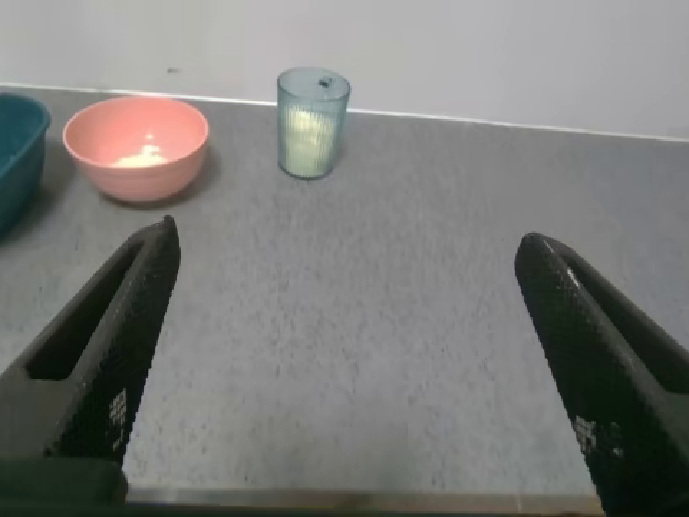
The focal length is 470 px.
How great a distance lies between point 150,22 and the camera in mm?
604

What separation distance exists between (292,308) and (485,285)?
7.93 inches

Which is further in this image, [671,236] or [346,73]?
[346,73]

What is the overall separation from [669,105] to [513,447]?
0.66 metres

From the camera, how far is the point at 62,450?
60 mm

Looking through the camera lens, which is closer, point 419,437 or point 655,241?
point 419,437

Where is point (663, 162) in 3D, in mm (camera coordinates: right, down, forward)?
(477, -143, 734)

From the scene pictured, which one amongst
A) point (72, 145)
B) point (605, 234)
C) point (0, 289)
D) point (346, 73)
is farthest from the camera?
point (346, 73)

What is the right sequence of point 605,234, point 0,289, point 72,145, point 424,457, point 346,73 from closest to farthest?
point 424,457 → point 0,289 → point 72,145 → point 605,234 → point 346,73

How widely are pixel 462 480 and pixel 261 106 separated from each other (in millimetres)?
570

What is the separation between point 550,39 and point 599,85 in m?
0.12

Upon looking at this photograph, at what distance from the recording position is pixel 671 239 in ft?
1.94

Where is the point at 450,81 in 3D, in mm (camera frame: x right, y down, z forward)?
(153, -259, 696)

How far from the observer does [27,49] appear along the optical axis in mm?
611

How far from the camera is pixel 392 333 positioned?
42.2 cm

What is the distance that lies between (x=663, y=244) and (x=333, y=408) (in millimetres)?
464

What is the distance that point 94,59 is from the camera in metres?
0.63

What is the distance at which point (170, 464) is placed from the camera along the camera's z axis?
31.0 cm

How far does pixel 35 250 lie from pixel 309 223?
278 mm

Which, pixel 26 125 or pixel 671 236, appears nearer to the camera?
pixel 26 125

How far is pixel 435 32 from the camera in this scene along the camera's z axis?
64.8cm

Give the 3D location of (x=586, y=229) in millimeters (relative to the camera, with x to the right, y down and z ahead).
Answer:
(289, -35, 581)

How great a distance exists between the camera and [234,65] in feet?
2.14
